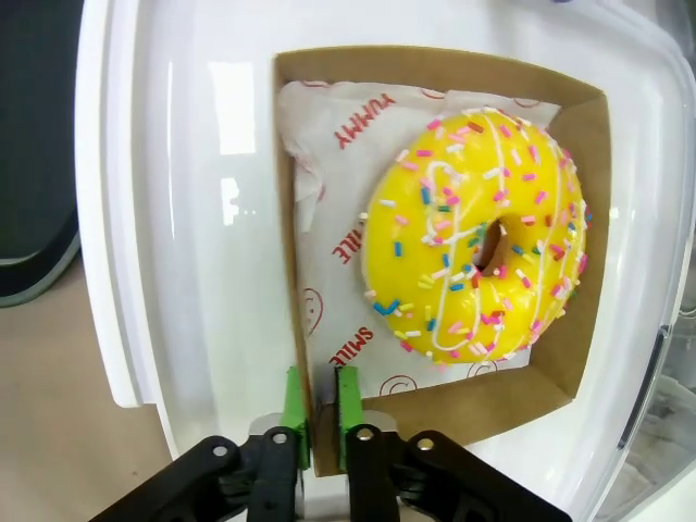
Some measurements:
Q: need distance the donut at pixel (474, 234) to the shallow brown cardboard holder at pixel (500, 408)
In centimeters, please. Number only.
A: 8.7
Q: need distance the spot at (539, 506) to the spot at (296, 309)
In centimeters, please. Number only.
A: 9.3
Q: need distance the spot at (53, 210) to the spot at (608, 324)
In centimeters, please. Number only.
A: 28.3
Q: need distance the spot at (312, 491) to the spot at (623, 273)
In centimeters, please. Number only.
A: 20.9
